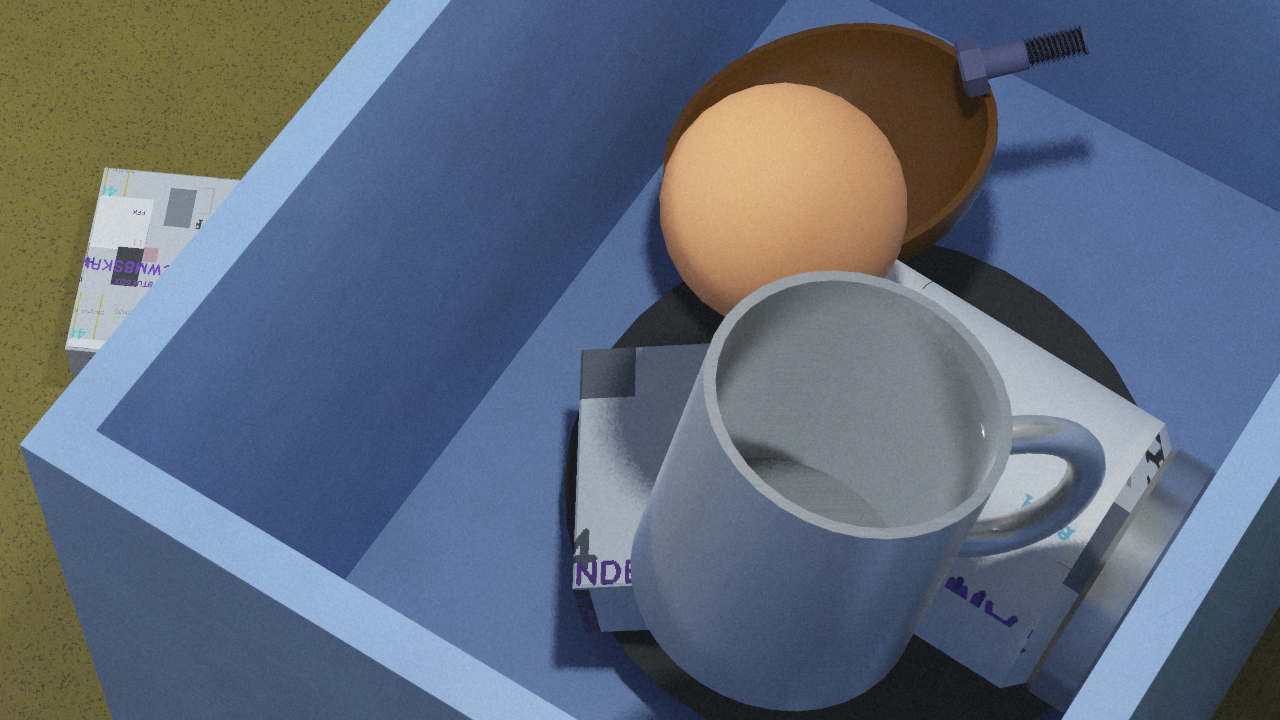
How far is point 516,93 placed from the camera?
3.086 ft

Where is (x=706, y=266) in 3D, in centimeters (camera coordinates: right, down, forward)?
(1.8, -2.5, 86.8)

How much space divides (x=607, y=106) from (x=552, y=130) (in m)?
0.039

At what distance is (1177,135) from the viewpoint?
1.087 meters

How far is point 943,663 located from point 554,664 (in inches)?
4.66

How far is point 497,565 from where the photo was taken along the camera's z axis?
3.355 feet

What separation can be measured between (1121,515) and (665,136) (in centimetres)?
25.6

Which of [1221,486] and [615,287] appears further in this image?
[615,287]

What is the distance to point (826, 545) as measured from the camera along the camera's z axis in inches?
31.05

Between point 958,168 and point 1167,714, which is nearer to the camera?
point 1167,714

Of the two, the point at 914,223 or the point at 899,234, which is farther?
the point at 914,223

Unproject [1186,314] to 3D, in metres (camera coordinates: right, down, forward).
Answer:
(0.177, -0.015, 1.068)

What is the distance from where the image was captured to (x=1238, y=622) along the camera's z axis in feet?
2.980

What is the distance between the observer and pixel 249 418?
0.884 meters

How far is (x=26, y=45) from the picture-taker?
1122mm

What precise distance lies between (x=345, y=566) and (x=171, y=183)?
0.468 feet

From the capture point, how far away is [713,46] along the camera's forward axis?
1.082 m

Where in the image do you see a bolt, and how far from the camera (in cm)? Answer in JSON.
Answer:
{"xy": [1012, 57], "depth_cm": 100.3}

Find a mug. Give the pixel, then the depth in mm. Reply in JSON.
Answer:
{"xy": [843, 446], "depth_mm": 883}
